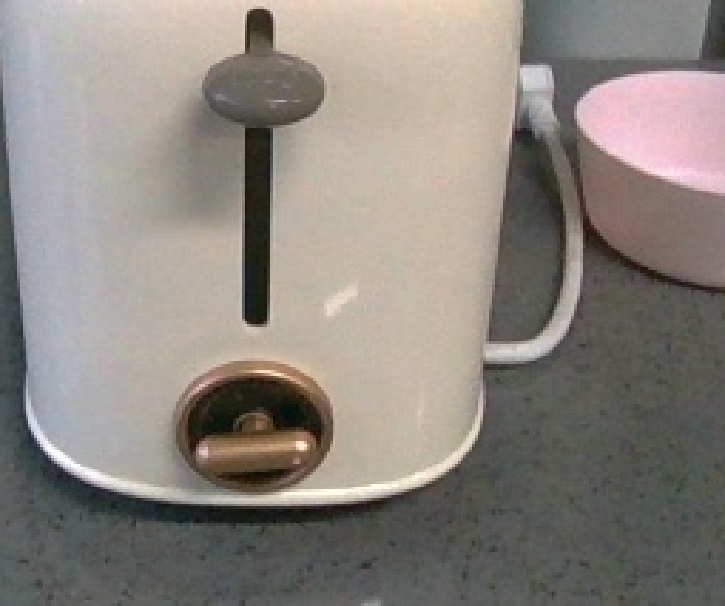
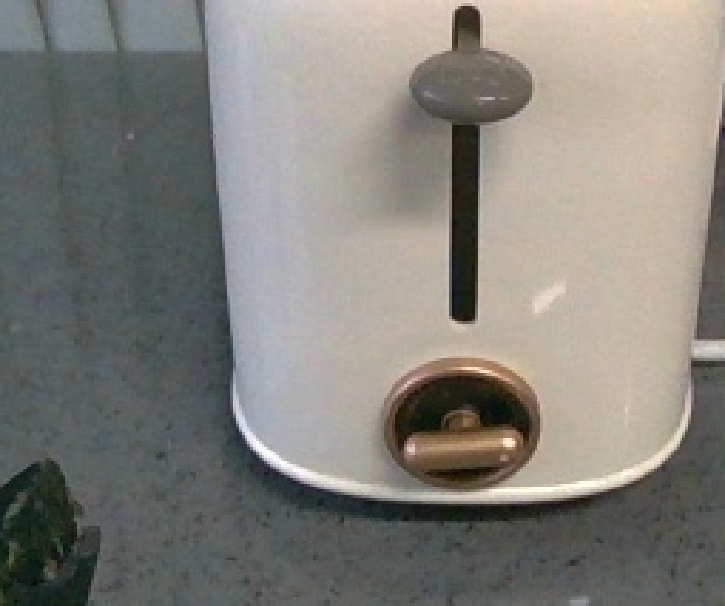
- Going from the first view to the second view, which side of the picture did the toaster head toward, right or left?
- right
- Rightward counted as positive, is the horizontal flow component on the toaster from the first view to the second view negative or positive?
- positive
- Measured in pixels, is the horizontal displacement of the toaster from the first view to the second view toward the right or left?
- right
